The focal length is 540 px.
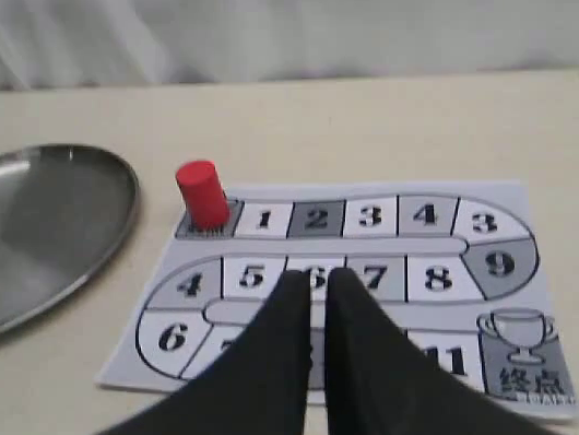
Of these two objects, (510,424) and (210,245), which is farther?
(210,245)

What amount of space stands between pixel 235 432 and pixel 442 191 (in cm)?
42.6

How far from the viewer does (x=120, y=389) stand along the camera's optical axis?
365 mm

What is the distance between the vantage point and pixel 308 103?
0.603m

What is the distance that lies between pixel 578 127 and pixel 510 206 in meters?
0.134

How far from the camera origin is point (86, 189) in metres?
0.532

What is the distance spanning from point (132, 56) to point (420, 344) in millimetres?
501

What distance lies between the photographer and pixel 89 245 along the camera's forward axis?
0.471 meters

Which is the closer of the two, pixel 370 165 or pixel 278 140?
pixel 370 165

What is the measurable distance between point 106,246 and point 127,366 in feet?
0.407

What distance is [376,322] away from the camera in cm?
9.2

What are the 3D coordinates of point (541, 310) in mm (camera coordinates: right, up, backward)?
(166, -61, -359)

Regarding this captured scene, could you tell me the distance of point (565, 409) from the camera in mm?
311

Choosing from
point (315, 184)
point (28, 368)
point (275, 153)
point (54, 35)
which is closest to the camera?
point (28, 368)

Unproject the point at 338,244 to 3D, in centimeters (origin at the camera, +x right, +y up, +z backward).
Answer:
(3.9, -2.1, -43.3)

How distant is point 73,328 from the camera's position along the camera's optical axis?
1.345ft

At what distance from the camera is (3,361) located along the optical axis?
1.303 ft

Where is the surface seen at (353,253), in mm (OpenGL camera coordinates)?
(50, -28, -424)

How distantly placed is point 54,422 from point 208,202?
0.188 m

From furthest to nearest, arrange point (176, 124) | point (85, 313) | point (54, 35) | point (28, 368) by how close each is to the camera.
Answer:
point (54, 35), point (176, 124), point (85, 313), point (28, 368)

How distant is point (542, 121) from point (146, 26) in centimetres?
45.1

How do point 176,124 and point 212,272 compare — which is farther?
point 176,124

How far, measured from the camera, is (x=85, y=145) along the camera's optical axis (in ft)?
1.875
